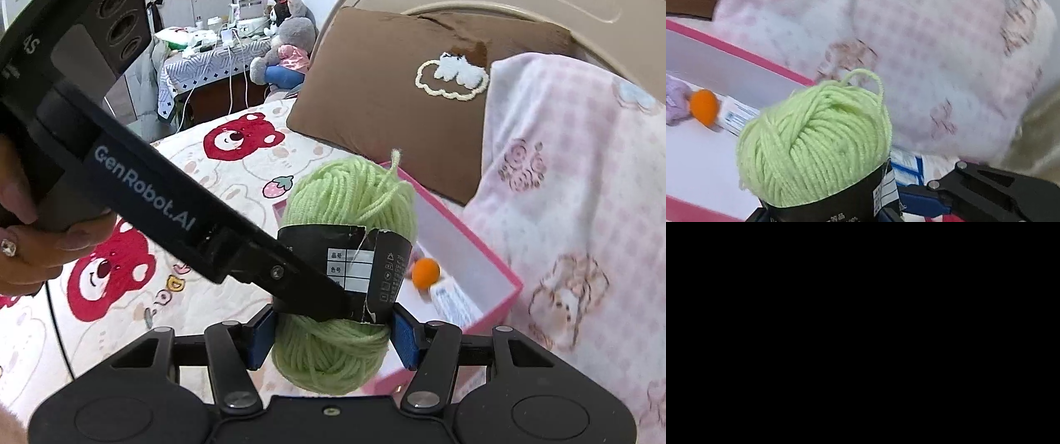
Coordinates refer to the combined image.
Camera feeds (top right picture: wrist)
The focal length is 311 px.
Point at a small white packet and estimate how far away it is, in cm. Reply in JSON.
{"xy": [737, 117], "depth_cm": 41.5}
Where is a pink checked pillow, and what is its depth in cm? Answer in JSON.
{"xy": [892, 11], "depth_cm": 41.7}
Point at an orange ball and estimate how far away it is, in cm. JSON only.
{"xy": [703, 107], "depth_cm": 38.5}
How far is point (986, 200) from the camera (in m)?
0.163
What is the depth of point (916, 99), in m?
0.498
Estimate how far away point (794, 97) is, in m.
0.137
